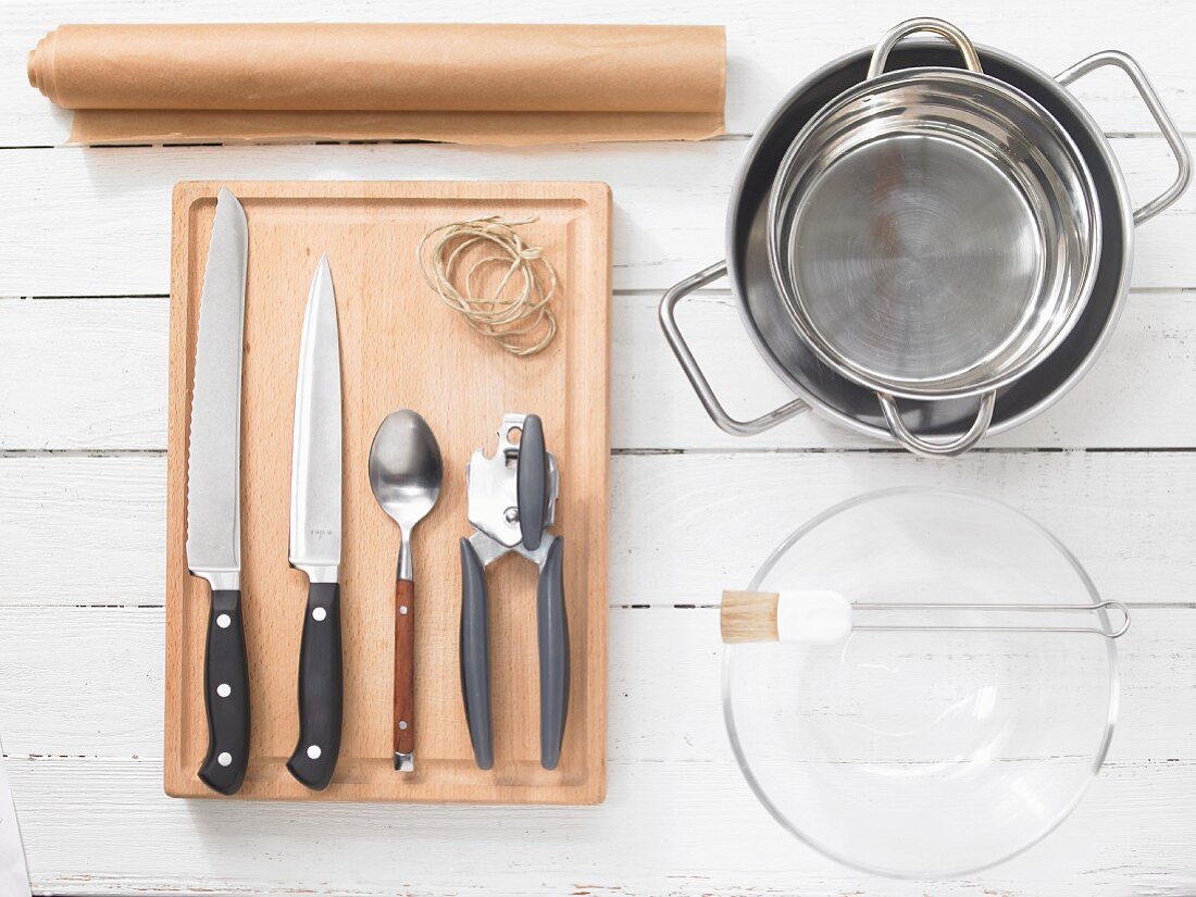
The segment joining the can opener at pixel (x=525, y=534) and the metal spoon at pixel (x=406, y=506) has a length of 78 millimeters.
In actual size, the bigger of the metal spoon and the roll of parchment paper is the roll of parchment paper.
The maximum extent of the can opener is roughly 184 millimeters.
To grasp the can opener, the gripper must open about 53 millimeters.
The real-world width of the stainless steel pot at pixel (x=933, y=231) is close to 178 millimeters.
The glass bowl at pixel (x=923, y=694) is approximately 210 millimeters in width.
